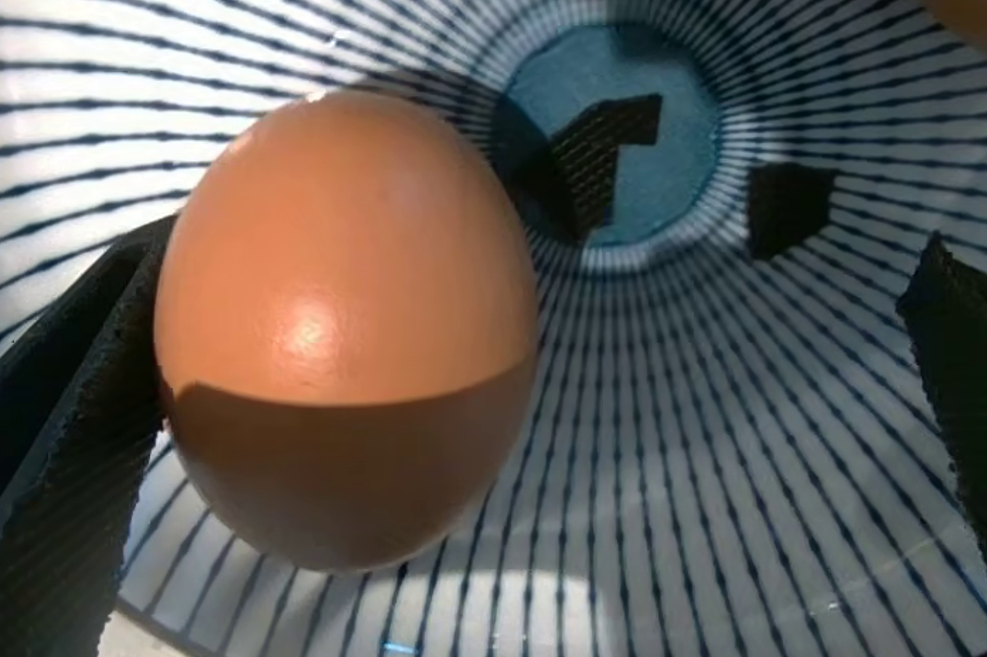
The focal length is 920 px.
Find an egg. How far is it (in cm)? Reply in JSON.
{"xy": [343, 324], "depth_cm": 8.6}
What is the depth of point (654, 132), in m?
0.125
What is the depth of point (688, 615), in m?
0.146
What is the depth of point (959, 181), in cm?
12.6
